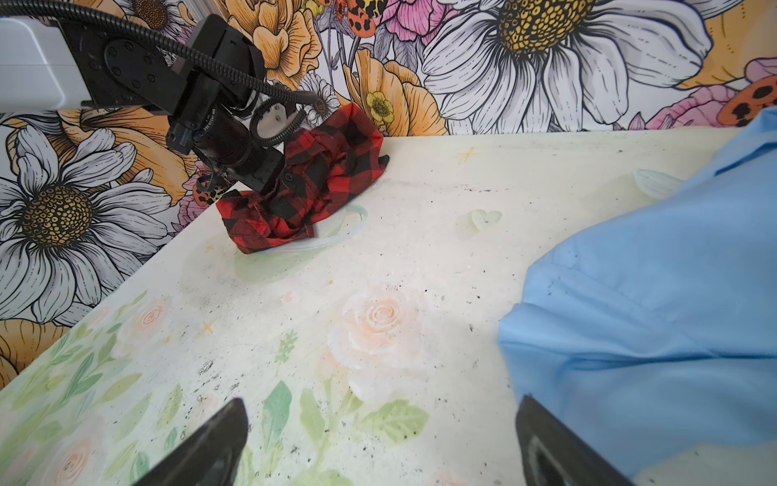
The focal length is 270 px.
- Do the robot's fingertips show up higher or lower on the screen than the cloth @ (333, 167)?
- lower
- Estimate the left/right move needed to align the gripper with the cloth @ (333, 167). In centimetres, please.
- left: 7.0 centimetres
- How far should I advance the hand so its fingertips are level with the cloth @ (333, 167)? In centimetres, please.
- 37.6 centimetres
